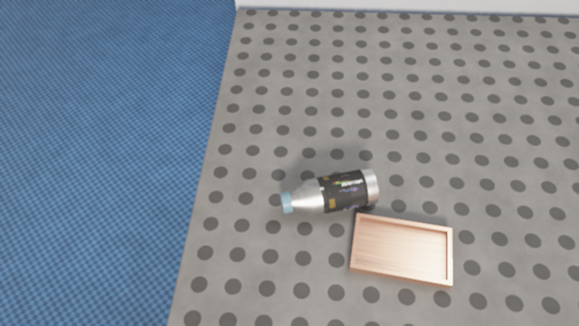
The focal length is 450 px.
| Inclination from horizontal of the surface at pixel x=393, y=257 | 0 deg |
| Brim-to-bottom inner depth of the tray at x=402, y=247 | 9 mm |
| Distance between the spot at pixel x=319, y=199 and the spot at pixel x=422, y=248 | 158 mm |
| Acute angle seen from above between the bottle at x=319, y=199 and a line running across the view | 12 deg |
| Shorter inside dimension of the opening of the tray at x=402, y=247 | 73 mm |
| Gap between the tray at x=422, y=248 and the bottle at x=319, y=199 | 8 mm |
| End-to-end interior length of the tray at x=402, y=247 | 121 mm |
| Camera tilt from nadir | 36 deg |
